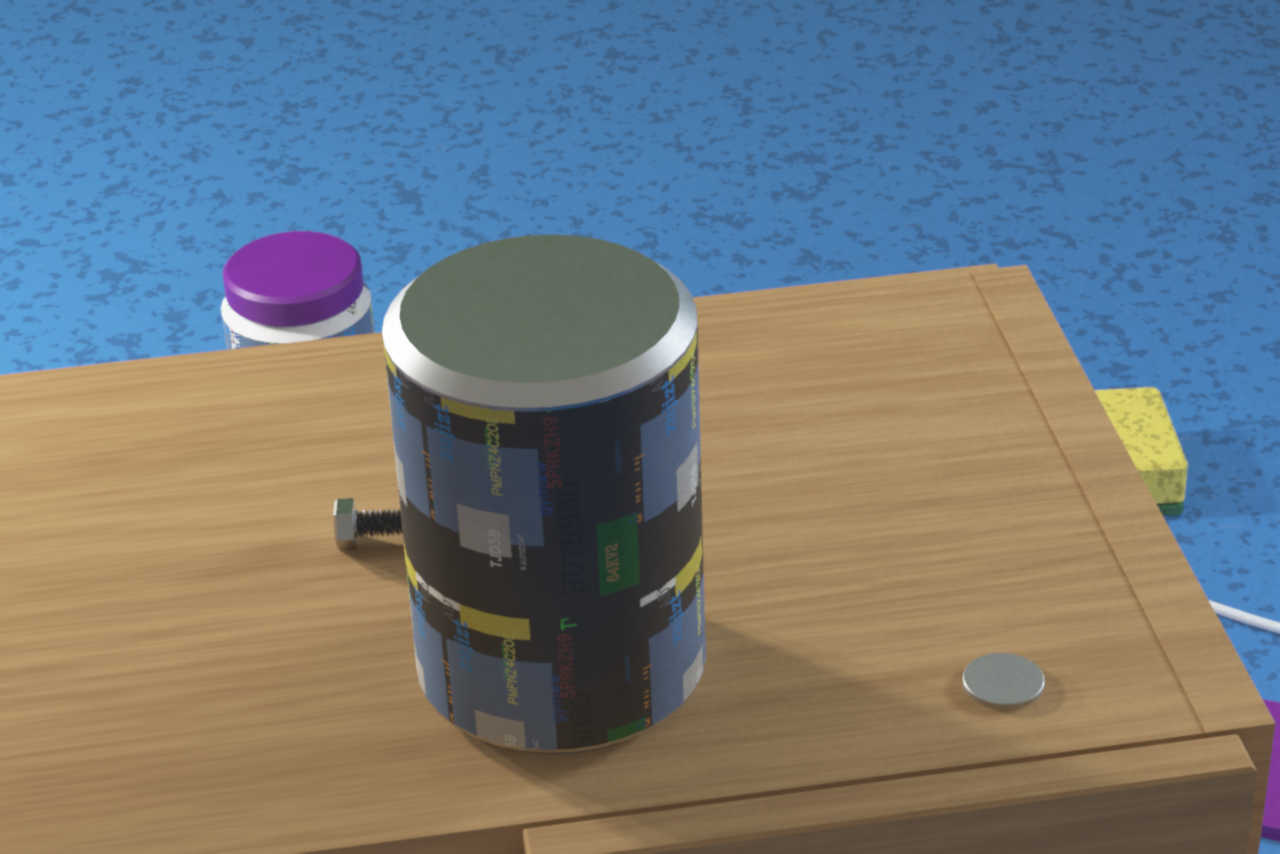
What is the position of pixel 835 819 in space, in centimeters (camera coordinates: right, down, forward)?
(4.7, 9.4, 64.9)

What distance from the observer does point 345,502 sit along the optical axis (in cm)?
74.1

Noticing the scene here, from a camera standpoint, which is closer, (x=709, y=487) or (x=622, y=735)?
(x=622, y=735)

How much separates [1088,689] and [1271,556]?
509mm

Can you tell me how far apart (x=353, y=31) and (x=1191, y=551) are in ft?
2.21

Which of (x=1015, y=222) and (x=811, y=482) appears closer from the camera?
(x=811, y=482)

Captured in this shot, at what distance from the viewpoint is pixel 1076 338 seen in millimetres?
1317

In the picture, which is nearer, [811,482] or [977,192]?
[811,482]

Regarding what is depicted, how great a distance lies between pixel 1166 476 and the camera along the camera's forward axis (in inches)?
46.52

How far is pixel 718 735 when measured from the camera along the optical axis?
675 mm

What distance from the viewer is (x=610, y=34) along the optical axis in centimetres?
160.7

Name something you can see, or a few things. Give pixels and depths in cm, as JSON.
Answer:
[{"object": "can", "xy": [550, 489], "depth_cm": 62.1}]

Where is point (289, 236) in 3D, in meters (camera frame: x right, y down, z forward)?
(-0.155, -0.084, 1.198)

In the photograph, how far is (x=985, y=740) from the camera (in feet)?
2.20

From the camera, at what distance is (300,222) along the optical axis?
1435 mm

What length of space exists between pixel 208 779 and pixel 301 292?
512 millimetres

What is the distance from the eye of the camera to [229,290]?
45.96 inches

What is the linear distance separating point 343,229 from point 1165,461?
47.2 centimetres
